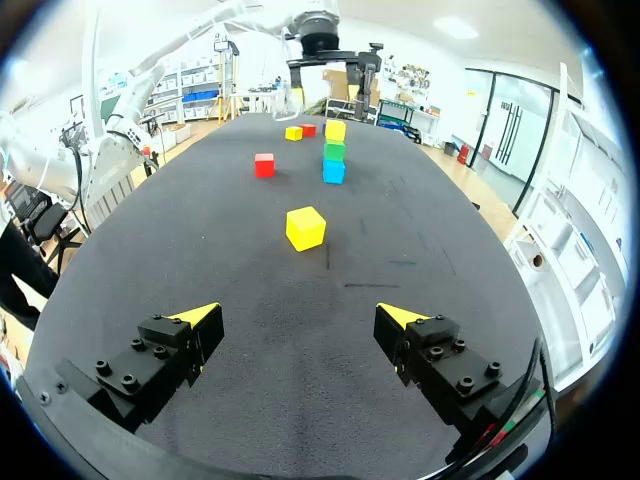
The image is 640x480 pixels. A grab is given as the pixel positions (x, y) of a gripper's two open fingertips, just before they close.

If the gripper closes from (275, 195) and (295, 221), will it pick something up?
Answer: No

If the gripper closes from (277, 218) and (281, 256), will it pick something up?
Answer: No

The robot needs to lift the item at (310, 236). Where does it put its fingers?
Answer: [[285, 220], [311, 253]]

